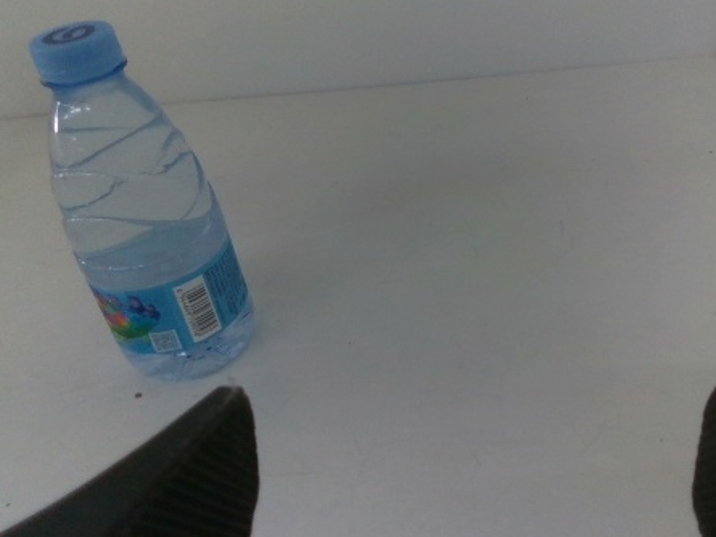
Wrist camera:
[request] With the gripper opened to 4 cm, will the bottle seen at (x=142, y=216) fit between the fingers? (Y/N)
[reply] N
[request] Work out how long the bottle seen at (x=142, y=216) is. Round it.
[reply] 16 cm
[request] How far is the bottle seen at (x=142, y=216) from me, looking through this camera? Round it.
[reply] 30 cm
